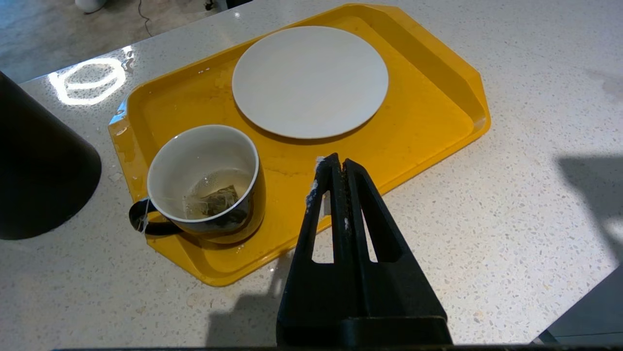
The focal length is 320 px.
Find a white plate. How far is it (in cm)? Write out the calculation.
Pixel: (309, 81)
Edge pixels: (231, 82), (389, 82)
Span in pixels = 389 − 231 = 158 px
True span ≈ 20.4 cm
Distance from the camera = focal length × true span ÷ span in pixels = 320 × 20.4 ÷ 158 = 41.3 cm
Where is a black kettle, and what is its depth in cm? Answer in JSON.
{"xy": [39, 165], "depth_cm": 29.8}
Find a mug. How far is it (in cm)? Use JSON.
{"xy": [204, 185], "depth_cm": 31.4}
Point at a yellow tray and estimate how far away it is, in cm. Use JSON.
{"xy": [428, 112], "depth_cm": 40.8}
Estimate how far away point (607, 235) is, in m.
0.326
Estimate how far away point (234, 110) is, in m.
0.410
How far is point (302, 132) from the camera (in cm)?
37.6
